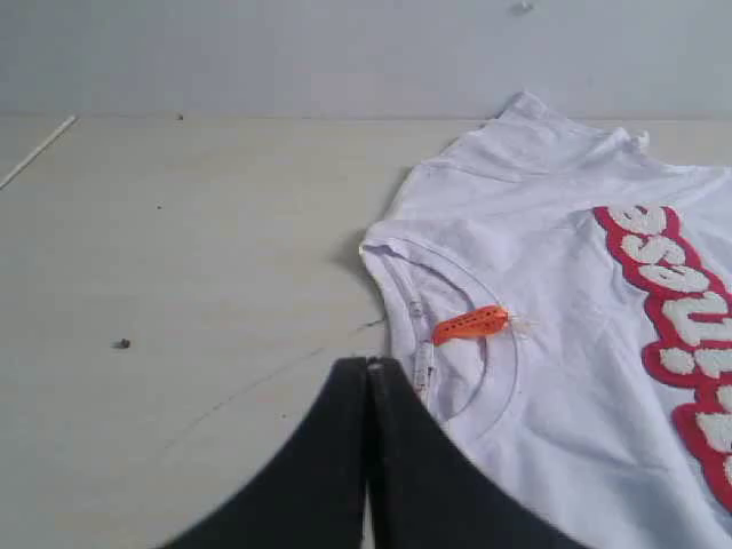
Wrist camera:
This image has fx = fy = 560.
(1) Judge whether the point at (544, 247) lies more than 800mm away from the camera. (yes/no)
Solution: No
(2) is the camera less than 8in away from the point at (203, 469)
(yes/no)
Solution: No
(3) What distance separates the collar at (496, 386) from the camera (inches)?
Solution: Around 13.2in
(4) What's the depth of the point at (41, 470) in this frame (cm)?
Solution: Around 29.8cm
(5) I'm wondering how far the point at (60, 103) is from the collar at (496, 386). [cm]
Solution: Around 61.4cm
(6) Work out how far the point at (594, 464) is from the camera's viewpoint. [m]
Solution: Around 0.294m
